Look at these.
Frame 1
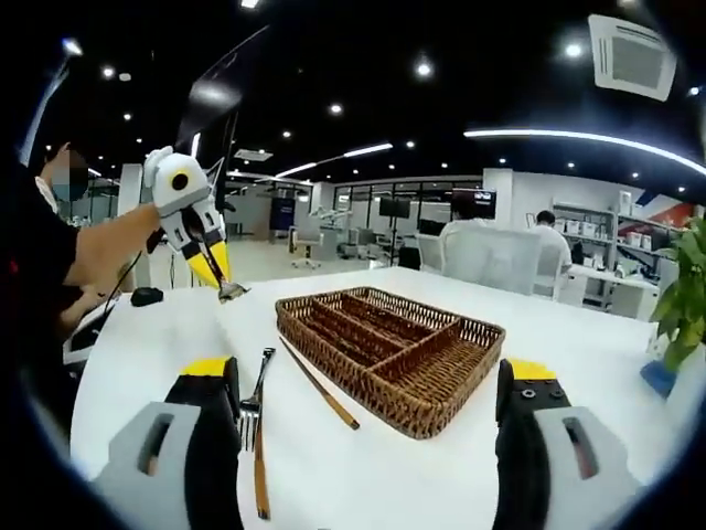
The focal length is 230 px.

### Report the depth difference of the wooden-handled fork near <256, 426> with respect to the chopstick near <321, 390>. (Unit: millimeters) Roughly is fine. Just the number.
-79

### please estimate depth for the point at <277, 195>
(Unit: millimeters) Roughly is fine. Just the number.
5534

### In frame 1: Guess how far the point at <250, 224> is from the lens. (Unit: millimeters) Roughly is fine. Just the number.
5273

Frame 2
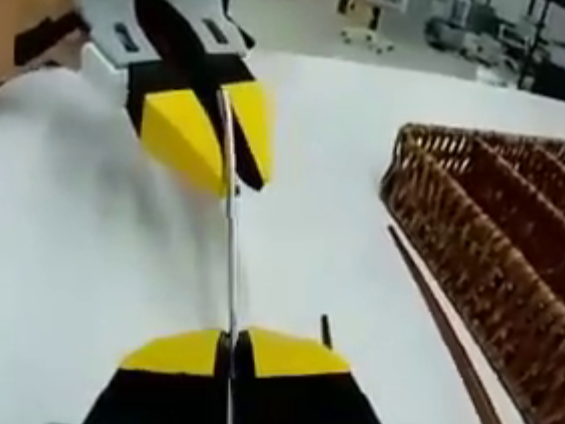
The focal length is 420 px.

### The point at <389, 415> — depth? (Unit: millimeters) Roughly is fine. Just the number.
169

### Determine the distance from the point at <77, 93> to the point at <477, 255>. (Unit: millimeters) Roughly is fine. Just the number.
332

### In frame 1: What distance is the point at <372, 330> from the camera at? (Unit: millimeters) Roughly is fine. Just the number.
344

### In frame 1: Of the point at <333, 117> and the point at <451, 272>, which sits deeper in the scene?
point at <333, 117>

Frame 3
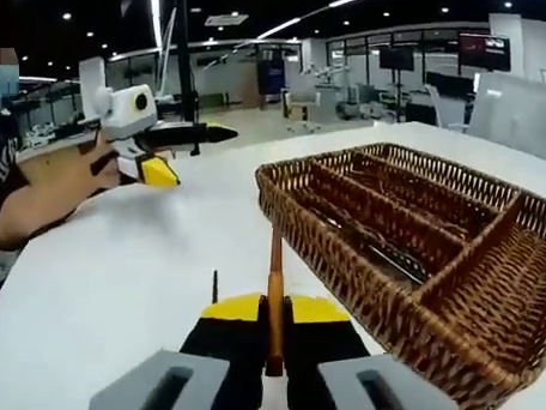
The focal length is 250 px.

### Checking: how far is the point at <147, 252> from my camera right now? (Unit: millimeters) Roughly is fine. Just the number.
262

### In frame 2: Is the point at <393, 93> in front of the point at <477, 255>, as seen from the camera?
no

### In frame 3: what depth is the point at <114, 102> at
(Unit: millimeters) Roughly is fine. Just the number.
264

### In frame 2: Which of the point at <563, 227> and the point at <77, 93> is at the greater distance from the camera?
point at <77, 93>

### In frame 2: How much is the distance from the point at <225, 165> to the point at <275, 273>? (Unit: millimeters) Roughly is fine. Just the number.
80

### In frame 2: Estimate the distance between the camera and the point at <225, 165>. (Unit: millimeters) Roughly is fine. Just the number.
164

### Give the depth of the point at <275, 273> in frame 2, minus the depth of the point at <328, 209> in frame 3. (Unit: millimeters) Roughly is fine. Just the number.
-85

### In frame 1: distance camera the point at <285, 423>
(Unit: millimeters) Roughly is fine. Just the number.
197

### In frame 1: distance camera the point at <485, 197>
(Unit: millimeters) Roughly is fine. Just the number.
2760

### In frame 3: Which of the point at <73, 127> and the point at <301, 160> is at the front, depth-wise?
point at <301, 160>

